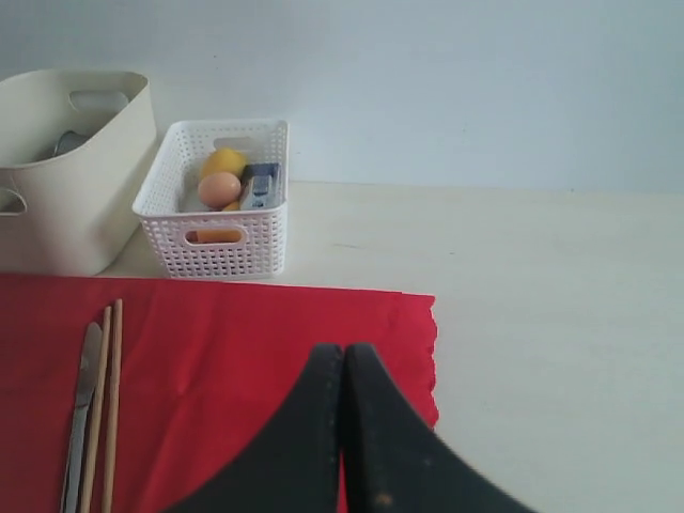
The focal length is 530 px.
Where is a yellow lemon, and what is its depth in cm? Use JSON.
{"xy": [224, 160], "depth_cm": 64.6}
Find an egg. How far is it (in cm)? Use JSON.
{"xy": [219, 189], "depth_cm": 60.9}
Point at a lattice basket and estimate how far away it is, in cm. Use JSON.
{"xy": [252, 255], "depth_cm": 53.7}
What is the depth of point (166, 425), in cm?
40.9
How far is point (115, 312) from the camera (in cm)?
50.0
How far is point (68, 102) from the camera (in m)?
0.68
